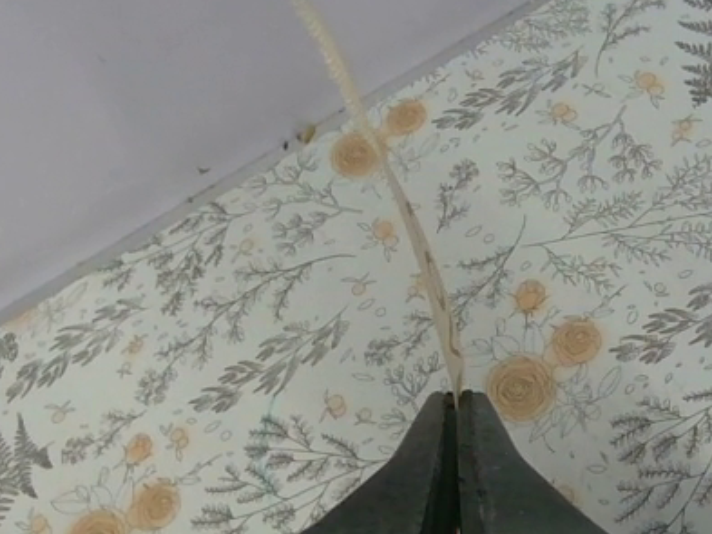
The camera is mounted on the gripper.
- Is the point at <269, 42> nearer the camera than the point at <433, 424> is? True or false?
= false
- The point at <138, 337> and the point at <258, 368>: distance (cm)? Leave out the unit.
= 9.1
- How far is the point at <433, 424> from the point at <269, 42> (cm)? Leave out the unit.
= 42.3
- Estimate the distance that separates the point at <633, 89> and the point at <607, 78>. I need it in cm. Leave out the unit.
= 1.9
- Need depth of the point at <258, 368> from the camera. I need it in cm. Leave out the unit.
= 48.4
- More than 36 centimeters between the camera and the point at <607, 78>? True or false?
= true
- Work out how far the point at <633, 89> is from the camera's viewpoint. I need it in cm. Leave out the unit.
= 48.9
